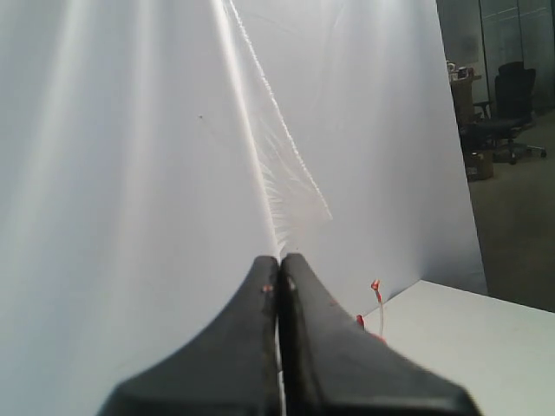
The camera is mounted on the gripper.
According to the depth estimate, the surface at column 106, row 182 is fifty-eight centimetres from the camera.
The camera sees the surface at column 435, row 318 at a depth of eighty-four centimetres.
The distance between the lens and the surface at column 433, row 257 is ninety-eight centimetres.
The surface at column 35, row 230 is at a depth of fifty-four centimetres.
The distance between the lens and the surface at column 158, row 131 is sixty-one centimetres.
